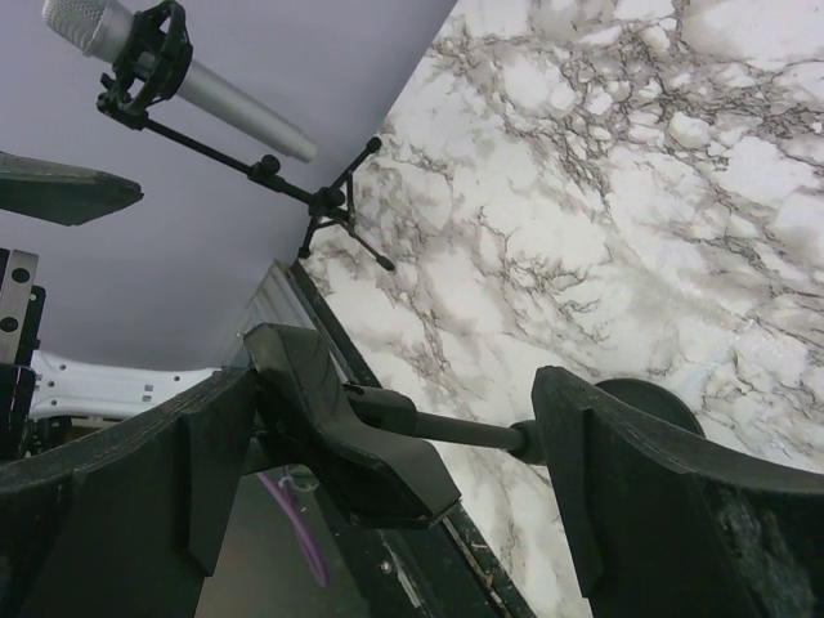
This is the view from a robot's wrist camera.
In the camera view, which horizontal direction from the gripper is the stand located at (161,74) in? left
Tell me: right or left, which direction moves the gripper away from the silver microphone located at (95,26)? right
